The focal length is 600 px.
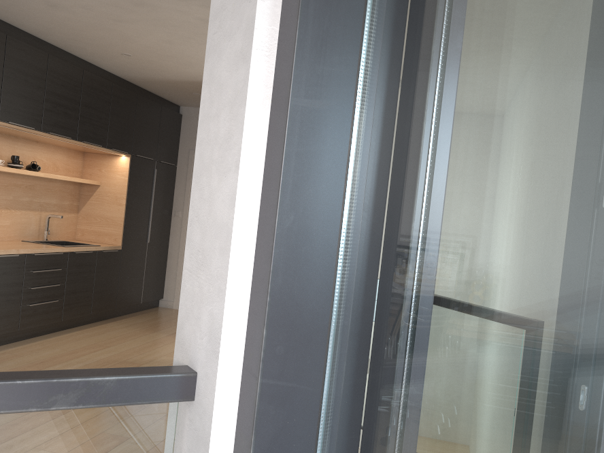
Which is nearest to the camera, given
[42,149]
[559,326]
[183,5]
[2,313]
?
[559,326]

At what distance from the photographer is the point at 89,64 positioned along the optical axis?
238 inches

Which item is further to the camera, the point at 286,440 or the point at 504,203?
the point at 286,440

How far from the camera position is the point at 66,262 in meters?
5.92

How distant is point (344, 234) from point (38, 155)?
19.7 ft

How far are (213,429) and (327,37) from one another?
25.6 inches

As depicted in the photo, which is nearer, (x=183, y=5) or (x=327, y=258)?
(x=327, y=258)

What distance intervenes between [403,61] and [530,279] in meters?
0.39

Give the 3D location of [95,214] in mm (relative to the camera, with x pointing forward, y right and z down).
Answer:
(6977, -2386, -137)

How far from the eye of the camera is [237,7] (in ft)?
3.34

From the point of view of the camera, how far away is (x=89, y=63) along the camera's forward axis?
6.04 meters

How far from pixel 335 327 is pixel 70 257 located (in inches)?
217

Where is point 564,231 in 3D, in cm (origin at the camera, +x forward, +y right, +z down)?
(65, 28, 1)

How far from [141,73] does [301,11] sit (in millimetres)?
5759

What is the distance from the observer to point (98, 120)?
245 inches

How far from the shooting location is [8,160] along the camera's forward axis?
19.2 ft

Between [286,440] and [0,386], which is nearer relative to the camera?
[0,386]

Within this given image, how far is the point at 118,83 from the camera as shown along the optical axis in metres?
6.59

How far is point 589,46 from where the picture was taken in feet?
2.11

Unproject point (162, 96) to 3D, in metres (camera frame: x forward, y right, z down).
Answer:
(7.52, -1.73, -1.61)

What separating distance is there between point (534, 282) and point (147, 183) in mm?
7017

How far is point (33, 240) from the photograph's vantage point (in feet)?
20.7

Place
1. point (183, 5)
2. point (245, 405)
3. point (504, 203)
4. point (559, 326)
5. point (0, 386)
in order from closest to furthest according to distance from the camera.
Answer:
point (559, 326), point (504, 203), point (0, 386), point (245, 405), point (183, 5)
